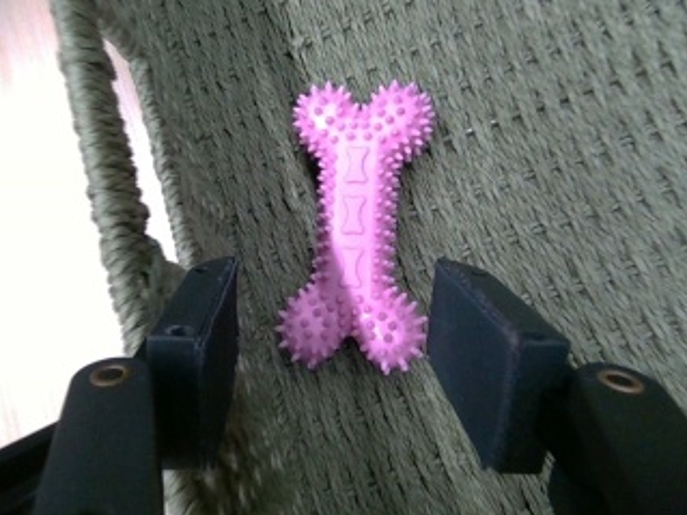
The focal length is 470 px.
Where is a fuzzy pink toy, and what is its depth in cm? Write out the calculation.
Pixel: (362, 136)
Edges: (351, 334), (369, 104)
Size in the image = √((369 - 351)² + (334 - 104)²) = 231 px
Real size ≈ 9.2 cm
Depth = focal length × real size / size in the image = 470 × 9.2 / 231 = 18.7 cm
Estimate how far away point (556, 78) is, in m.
0.205
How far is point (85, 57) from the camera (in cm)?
11.3
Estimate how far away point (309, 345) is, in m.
0.178
